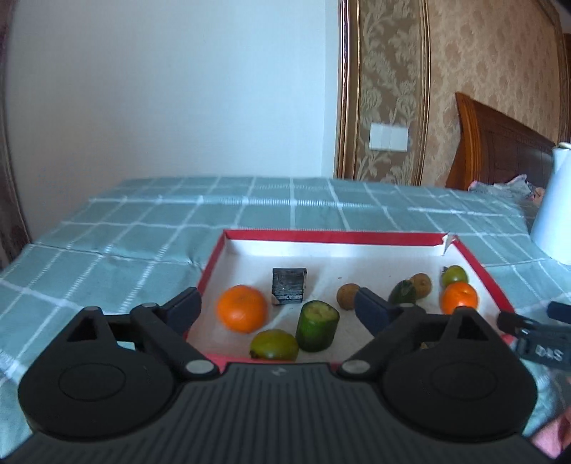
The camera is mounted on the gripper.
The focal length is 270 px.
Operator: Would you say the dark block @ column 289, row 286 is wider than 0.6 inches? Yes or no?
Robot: yes
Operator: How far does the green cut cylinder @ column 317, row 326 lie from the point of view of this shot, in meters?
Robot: 0.194
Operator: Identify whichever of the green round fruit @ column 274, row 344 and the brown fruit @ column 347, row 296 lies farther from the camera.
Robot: brown fruit
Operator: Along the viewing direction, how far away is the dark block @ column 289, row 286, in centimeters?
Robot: 23.9
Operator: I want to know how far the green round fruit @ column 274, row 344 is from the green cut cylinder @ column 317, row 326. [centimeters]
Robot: 3.8
